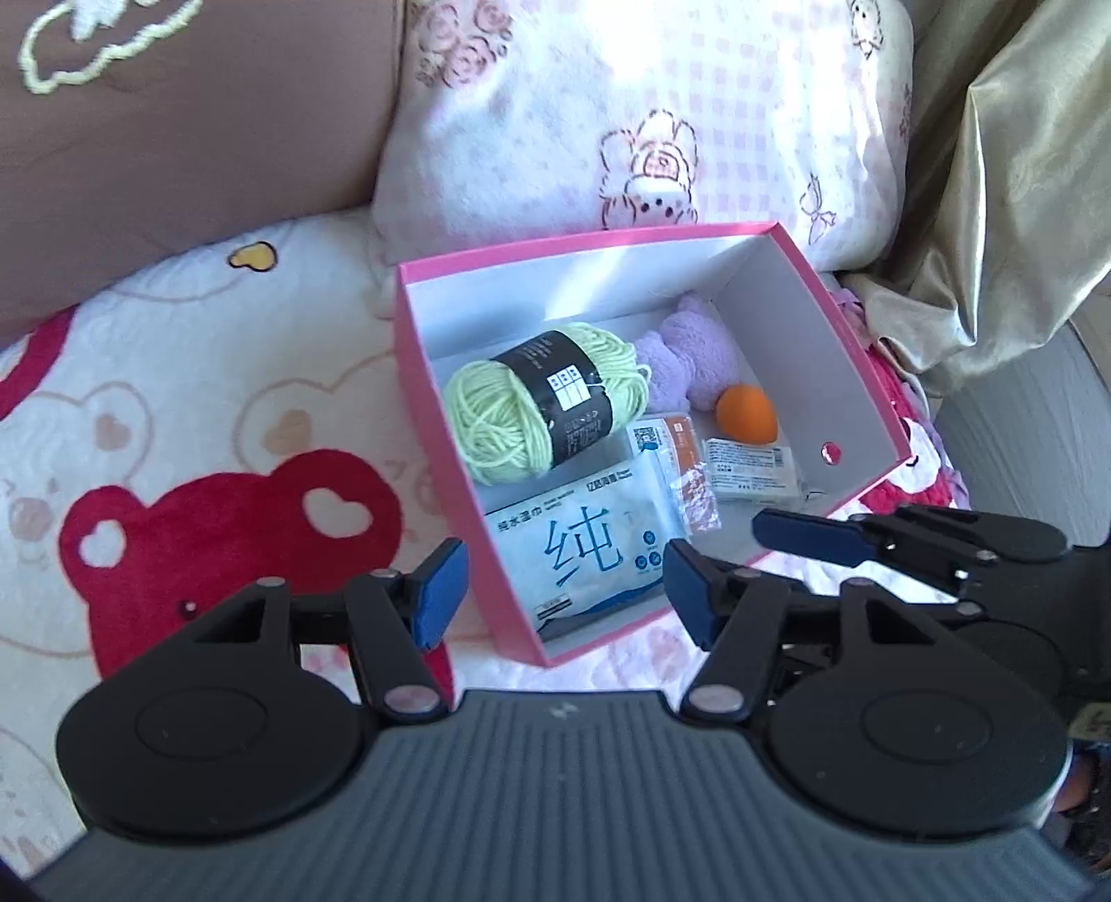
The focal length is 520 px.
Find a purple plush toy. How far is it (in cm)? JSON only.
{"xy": [692, 352], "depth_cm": 36.0}
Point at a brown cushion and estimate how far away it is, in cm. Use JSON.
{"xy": [252, 117], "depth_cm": 24.1}
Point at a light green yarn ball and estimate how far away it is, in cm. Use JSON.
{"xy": [499, 430], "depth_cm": 26.3}
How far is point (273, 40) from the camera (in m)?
0.207
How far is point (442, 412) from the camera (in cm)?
21.9
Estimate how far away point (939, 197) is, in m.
0.570
